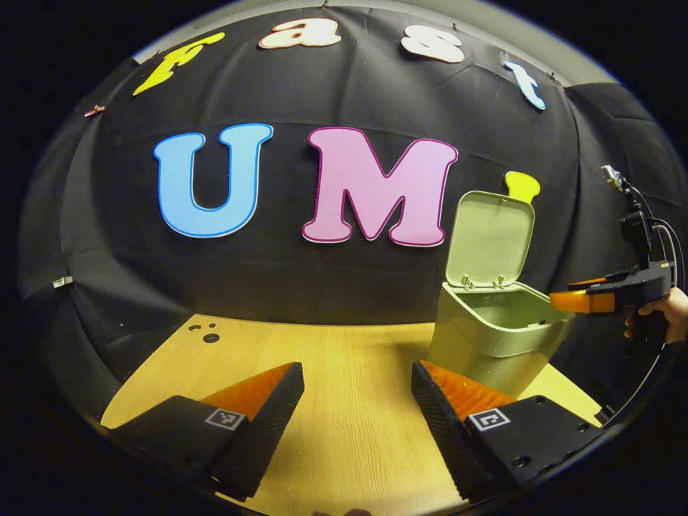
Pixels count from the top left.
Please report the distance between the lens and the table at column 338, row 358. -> 522 mm from the camera.
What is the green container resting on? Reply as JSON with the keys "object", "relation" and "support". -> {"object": "green container", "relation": "on", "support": "wooden table"}
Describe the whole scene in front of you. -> A light wooden table stands in front of a black fabric backdrop decorated with large colourful letters. A green bin with its lid open is on the right side of the table. At the far right, a person's hand holds another gripper with orange fingers near the bin.
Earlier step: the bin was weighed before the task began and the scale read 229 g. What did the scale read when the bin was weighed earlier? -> The scale read 229 g.
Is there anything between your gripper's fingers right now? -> No, my gripper's fingers are open and hold nothing.
